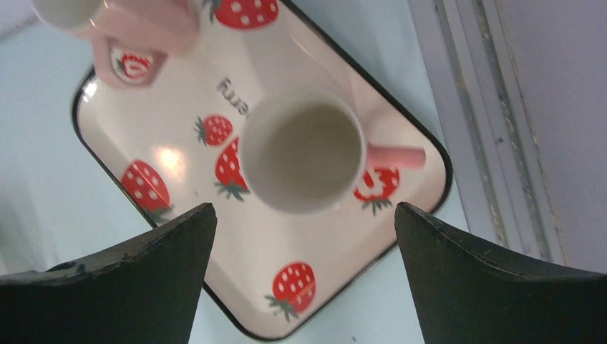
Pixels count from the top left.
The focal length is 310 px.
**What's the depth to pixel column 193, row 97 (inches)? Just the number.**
12.7

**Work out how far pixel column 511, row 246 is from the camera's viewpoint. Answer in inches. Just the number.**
10.6

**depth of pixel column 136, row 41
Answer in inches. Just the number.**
9.8

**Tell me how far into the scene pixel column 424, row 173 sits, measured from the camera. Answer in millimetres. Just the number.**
265

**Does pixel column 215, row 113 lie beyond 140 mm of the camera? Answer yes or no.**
Yes

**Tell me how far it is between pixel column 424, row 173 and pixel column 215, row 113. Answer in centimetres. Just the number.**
21.1

